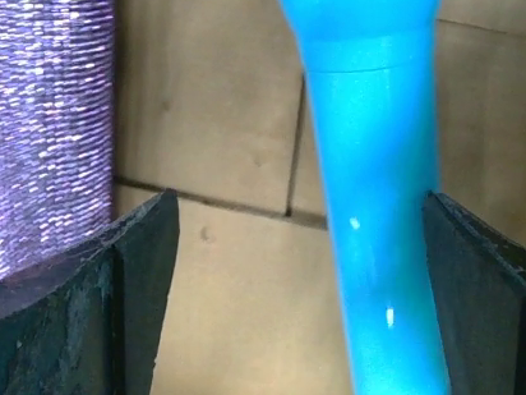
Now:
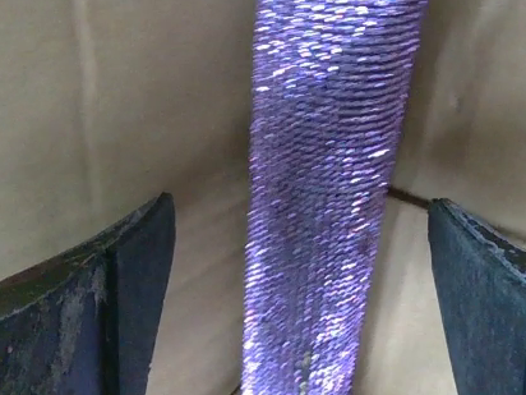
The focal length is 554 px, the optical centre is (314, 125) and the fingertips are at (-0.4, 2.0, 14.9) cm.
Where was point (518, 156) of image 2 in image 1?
[215, 138]
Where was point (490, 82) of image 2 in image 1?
[184, 81]
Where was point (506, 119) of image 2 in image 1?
[200, 110]
